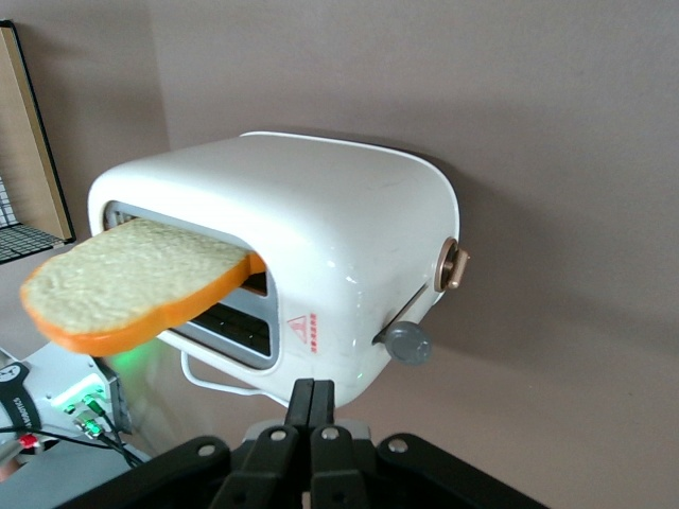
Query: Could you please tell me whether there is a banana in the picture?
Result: No, there isn't.
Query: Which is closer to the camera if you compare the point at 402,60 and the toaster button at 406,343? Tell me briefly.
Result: The toaster button at 406,343, by the look of it.
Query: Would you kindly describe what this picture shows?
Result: A white toaster with a slice of bread sticking out of one slot sits on a plain beige-grey surface, with a black gripper at the bottom edge and some wired equipment with a green light at the left.
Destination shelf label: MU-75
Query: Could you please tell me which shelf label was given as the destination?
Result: The destination shelf label is MU-75.
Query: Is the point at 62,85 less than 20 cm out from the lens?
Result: No
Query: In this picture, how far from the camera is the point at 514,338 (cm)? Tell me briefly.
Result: Roughly 33 cm.
